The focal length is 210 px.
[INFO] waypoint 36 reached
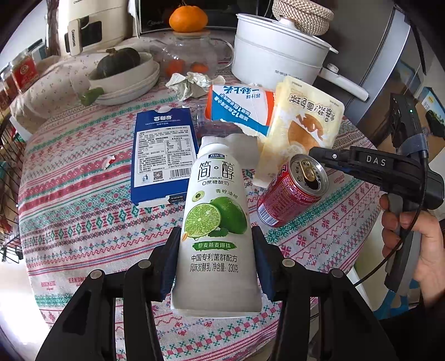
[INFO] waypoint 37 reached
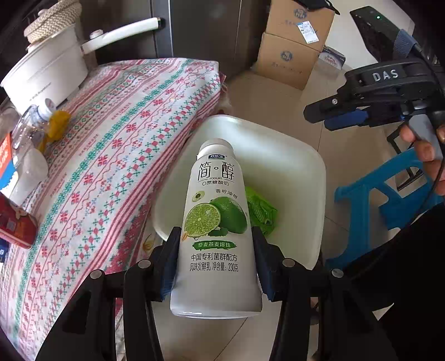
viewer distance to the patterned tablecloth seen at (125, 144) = 0.186 meters
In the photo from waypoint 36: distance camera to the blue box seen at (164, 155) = 0.211 meters
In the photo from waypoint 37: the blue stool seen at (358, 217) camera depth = 0.397 meters
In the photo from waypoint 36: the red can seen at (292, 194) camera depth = 0.149 meters
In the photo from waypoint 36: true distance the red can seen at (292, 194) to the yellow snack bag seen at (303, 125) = 0.085 meters
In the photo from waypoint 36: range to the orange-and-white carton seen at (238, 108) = 0.199 meters
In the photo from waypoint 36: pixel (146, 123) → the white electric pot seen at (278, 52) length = 0.278 meters
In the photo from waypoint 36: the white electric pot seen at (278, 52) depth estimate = 0.245 meters
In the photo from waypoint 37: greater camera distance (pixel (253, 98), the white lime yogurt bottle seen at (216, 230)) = pixel (253, 98)
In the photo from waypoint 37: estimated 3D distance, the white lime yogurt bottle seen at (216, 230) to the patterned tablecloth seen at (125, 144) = 0.167 meters
